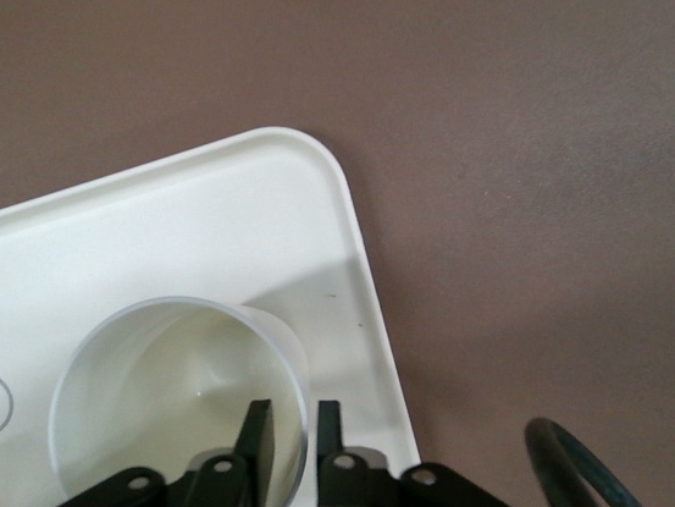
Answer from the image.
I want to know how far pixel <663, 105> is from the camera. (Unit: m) 0.20
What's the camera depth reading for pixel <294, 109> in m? 0.21
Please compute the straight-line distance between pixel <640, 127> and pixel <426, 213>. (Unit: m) 0.09
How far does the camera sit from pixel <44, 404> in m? 0.23
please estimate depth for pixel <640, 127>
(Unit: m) 0.20
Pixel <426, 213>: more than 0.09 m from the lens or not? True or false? True.
